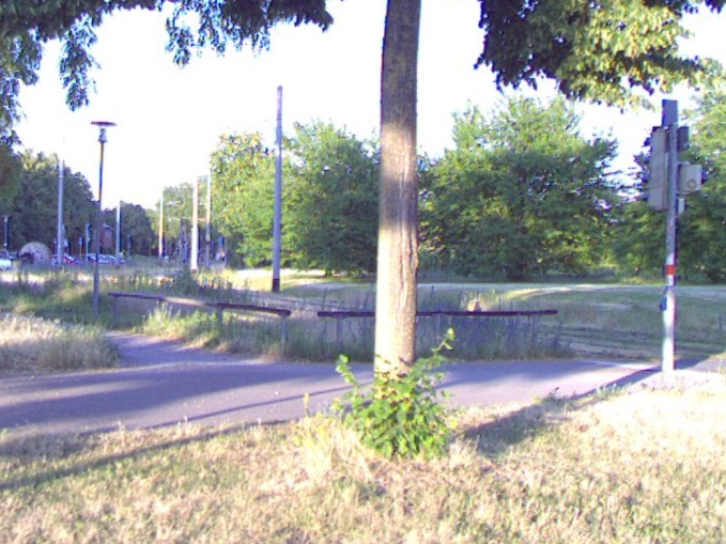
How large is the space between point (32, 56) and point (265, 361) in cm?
507

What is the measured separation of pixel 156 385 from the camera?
11161 millimetres

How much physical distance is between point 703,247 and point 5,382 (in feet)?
151

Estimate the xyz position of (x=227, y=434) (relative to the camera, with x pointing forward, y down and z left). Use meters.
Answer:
(8.28, 1.23, 1.07)

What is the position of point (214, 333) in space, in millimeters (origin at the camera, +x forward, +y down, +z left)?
(16647, 947, 2361)

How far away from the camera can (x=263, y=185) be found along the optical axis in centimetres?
5762

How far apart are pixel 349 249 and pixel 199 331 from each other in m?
38.2

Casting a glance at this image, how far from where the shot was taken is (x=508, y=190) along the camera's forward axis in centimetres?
5251

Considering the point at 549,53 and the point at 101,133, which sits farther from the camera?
the point at 101,133

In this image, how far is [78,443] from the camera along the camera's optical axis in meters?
7.67

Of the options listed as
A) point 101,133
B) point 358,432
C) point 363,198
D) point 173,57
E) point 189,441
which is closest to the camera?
point 358,432

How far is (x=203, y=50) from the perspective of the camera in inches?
483

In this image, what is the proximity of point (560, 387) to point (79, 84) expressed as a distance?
671 centimetres

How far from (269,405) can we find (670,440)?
11.5 feet

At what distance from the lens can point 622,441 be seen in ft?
28.8

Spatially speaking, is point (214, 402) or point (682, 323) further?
point (682, 323)

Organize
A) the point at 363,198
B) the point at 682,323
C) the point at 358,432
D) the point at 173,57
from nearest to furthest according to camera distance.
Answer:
the point at 358,432
the point at 173,57
the point at 682,323
the point at 363,198

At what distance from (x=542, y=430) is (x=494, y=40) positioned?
3148 mm

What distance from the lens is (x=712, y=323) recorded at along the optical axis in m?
26.2

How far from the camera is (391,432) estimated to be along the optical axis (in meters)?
7.20

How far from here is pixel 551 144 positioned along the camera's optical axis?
54712mm

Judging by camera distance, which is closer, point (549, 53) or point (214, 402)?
point (549, 53)

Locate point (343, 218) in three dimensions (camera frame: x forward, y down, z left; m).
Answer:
(55.69, -2.64, 1.17)
